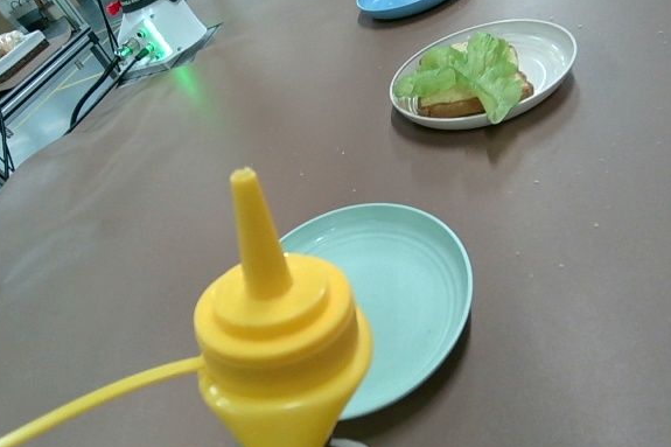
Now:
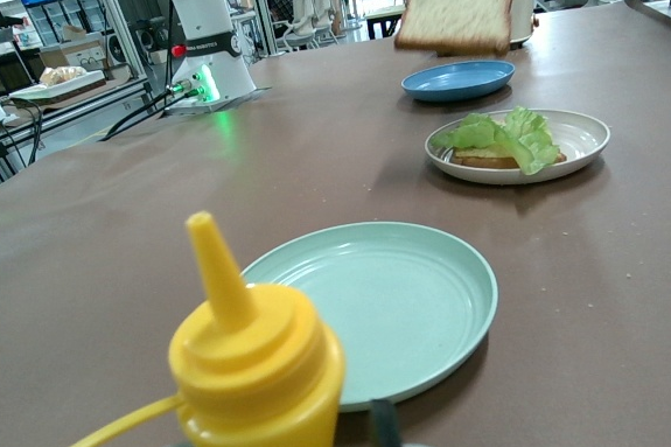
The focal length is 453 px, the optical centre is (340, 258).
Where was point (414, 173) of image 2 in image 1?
[385, 124]
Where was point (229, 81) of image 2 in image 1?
[176, 30]
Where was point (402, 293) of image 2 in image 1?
[388, 279]
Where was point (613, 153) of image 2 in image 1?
[582, 66]
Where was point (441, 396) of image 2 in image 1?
[434, 382]
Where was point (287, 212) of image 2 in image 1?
[269, 195]
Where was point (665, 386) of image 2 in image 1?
[625, 345]
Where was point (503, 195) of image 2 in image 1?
[474, 140]
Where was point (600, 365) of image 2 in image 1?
[569, 331]
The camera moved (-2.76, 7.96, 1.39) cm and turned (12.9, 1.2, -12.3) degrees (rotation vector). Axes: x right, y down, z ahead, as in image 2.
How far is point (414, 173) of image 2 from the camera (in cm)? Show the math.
Same point in image 1: (385, 124)
Lens distortion: small
With the camera's turn undone = (385, 124) rotated by (-12.9, -1.2, 12.3) degrees = (390, 240)
Disparity in y = 240 - 173 = 67 px
Pixels from centre = 240 - 258 = -18 px
Depth = (focal length * move down - pixels from centre * move ahead) / disparity = (453 * 7.96 - (-18) * 1.39) / 67 = (3605.88 - (-25.02)) / 67 = 3630.9 / 67 = 54.2 cm
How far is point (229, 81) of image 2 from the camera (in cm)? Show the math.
Same point in image 1: (176, 30)
Lens distortion: small
With the camera's turn undone = (176, 30) rotated by (-12.9, -1.2, 12.3) degrees = (218, 118)
Disparity in y = 118 - 81 = 37 px
Pixels from centre = 118 - 258 = -140 px
Depth = (focal length * move down - pixels from centre * move ahead) / disparity = (453 * 7.96 - (-140) * 1.39) / 37 = (3605.88 - (-194.6)) / 37 = 3800.48 / 37 = 102.7 cm
